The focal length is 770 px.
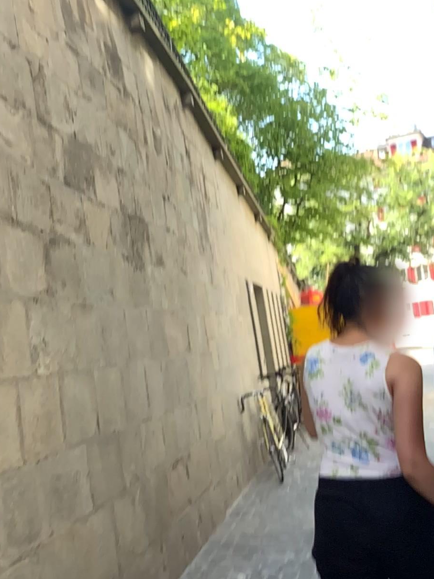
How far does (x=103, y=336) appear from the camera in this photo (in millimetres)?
4369

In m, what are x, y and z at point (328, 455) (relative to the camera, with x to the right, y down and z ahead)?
(0.33, 0.49, 2.32)

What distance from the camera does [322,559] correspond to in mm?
2279

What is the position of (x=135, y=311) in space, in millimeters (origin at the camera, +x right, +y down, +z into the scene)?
(-525, 138, 5013)

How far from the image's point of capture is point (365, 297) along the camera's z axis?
7.59ft

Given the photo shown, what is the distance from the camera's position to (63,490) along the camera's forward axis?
3604 millimetres

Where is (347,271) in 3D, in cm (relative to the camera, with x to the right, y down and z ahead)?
(40, -5, 236)

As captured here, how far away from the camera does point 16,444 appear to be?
323 centimetres

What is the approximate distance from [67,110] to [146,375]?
1.75m

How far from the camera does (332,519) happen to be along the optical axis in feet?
7.40

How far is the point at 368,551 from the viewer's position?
7.24 ft

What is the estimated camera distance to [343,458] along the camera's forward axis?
2295 millimetres

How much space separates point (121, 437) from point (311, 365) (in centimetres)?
232

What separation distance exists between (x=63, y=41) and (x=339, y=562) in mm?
3445

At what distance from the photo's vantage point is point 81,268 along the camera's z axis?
13.8 ft
